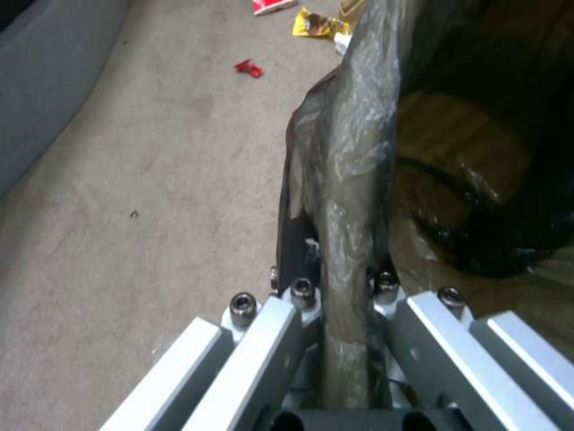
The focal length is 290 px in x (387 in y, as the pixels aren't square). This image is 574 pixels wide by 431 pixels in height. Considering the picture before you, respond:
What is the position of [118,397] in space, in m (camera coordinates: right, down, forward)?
(-0.241, 0.194, 0.415)

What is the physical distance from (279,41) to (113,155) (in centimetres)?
53.0

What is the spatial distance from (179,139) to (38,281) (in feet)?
1.106

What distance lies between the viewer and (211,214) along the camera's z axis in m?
0.568

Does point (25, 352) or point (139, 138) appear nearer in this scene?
point (25, 352)

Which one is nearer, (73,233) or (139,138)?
(73,233)

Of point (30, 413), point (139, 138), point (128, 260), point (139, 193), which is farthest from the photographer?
point (139, 138)

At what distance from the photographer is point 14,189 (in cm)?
62.3

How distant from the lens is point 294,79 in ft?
2.559

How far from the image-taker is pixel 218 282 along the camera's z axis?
1.628 feet

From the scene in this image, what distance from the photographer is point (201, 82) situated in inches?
31.35

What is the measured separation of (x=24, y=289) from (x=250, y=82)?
58.6 cm

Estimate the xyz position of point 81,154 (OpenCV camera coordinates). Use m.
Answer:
(-0.478, -0.112, 0.673)

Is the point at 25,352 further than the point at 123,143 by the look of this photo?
No

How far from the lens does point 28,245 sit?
54.6 centimetres

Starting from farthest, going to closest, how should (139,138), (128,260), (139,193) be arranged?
(139,138) > (139,193) > (128,260)

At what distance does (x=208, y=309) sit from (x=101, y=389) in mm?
170

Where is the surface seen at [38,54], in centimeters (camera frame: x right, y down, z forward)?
(-54.6, -27.2, 63.6)

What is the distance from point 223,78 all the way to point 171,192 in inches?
12.90

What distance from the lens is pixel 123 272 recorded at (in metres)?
0.511

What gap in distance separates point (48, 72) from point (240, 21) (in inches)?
21.62

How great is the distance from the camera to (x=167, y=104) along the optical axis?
0.754 m

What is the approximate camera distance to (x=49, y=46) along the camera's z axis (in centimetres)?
65.8
